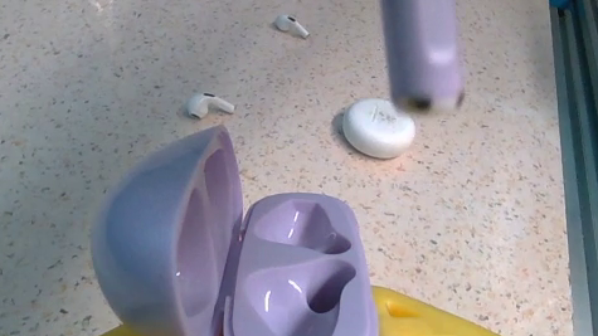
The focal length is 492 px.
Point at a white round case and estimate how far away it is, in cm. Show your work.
Position in the image: (379, 128)
Endpoints: (349, 107), (404, 150)
Apparent size = sqrt((404 - 349)^2 + (150 - 107)^2) = 70 px
Actual size: about 4.7 cm
Distance = focal length * actual size / apparent size = 492 * 4.7 / 70 = 33.0 cm
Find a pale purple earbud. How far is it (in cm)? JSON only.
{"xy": [418, 11], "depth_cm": 4.3}
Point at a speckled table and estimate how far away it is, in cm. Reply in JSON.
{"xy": [45, 25], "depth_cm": 38.6}
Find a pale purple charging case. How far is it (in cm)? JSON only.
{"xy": [297, 308], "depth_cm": 7.0}
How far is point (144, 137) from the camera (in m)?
0.31
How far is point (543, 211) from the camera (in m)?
0.32
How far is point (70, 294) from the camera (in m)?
0.23
